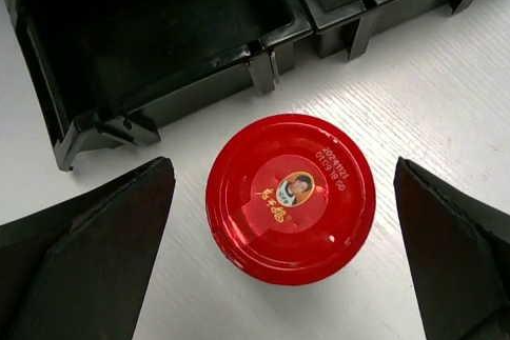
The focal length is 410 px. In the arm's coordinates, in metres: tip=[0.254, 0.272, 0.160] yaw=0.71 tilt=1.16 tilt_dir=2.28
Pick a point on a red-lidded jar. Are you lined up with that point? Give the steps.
Red-lidded jar: pixel (292, 186)
Spot straight below the gripper: (284, 171)
Offset right in the image ≈ 0.003 m
Offset up in the image ≈ -0.006 m
Image right, in the arm's axes = (cos(yaw), sin(yaw)) = (cos(0.71), sin(0.71)) = (0.758, 0.652)
Image up, in the arm's axes = (-sin(yaw), cos(yaw)) = (-0.652, 0.758)
Move = offset right × image right + offset up × image up = 0.003 × (0.758, 0.652) + (-0.006) × (-0.652, 0.758) = (0.006, -0.003) m
Goal = tip + move = (0.254, 0.272) + (0.006, -0.003) = (0.260, 0.269) m
Length of the move = √(0.006² + (-0.003)²) = 0.007 m
Lined up (within 0.02 m)? 0.007 < 0.02, so yes
